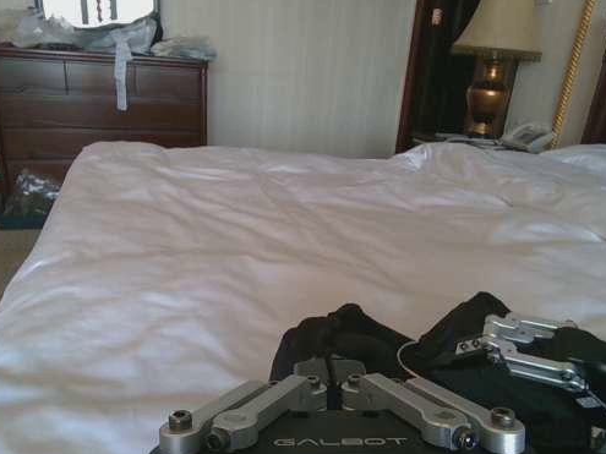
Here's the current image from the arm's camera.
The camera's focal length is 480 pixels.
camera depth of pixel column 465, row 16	359cm
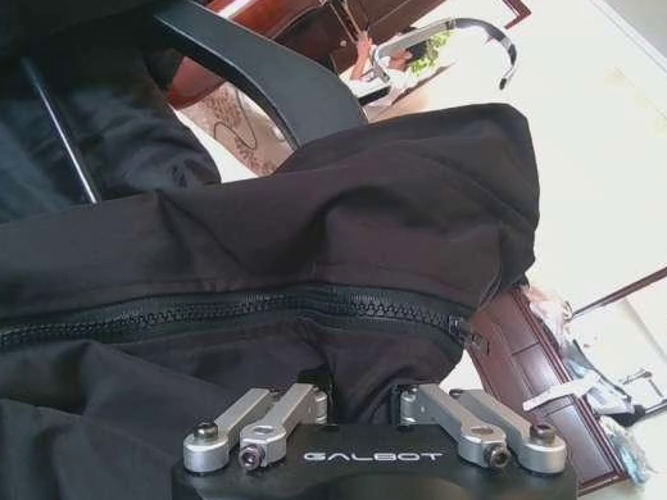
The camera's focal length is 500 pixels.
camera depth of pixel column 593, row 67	378cm
